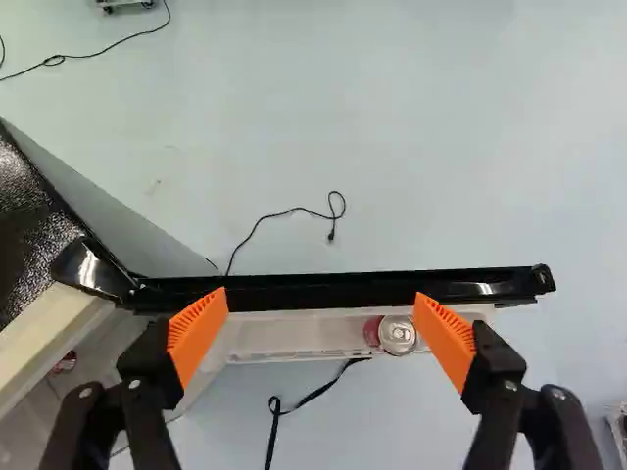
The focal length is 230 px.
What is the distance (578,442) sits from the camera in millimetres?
81

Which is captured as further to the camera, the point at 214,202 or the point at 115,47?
the point at 115,47

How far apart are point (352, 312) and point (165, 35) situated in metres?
2.471

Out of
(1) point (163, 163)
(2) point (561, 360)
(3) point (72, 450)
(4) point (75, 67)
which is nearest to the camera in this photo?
(3) point (72, 450)

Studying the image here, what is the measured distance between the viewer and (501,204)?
124.8 cm

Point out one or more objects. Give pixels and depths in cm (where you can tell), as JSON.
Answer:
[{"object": "thin cable", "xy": [285, 211]}, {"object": "red can", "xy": [394, 334], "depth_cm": 30.4}]

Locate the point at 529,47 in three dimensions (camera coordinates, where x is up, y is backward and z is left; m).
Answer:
(1.566, -1.766, -1.617)

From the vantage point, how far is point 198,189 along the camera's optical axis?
123.7 centimetres

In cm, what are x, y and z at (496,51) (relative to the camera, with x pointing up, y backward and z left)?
(147.9, -172.6, -130.7)

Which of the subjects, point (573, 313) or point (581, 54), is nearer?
point (573, 313)

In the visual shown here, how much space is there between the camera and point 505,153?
1371mm

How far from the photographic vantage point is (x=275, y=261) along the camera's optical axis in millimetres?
1112

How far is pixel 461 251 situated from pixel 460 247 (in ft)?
0.067

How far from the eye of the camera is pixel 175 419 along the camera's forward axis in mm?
850

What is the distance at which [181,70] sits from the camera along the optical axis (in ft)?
5.080

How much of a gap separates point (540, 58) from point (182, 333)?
278.9cm

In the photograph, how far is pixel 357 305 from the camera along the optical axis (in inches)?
10.21

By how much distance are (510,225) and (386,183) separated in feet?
2.200
